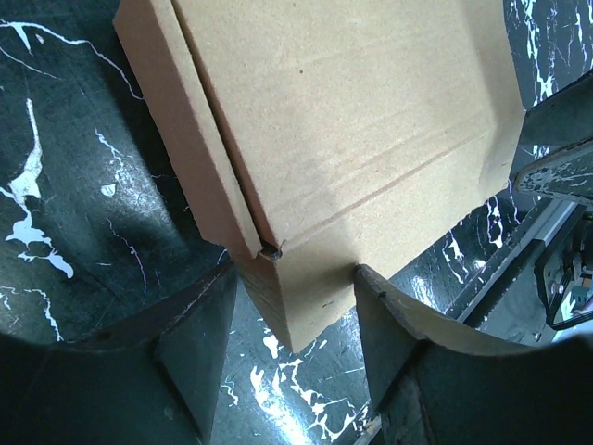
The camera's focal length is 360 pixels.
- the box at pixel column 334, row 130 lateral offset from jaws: 0.6 in right
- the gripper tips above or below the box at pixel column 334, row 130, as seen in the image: below
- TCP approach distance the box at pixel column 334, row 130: 1.1 in
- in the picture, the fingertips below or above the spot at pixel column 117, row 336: above
